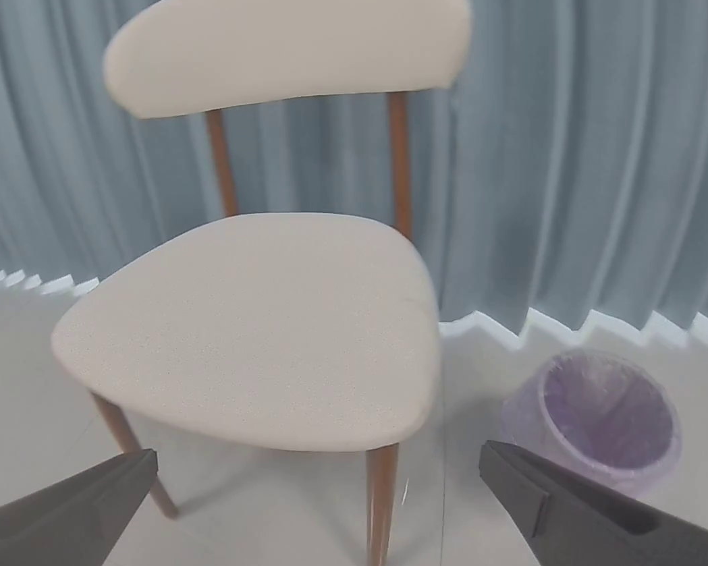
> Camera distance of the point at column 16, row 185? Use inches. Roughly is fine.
34 in
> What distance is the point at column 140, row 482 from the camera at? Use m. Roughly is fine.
0.08 m
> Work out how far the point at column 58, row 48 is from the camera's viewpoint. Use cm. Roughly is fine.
64 cm
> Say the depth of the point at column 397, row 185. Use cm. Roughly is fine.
54 cm
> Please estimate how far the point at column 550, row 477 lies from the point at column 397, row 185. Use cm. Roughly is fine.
51 cm
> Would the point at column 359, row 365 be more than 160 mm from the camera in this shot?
Yes
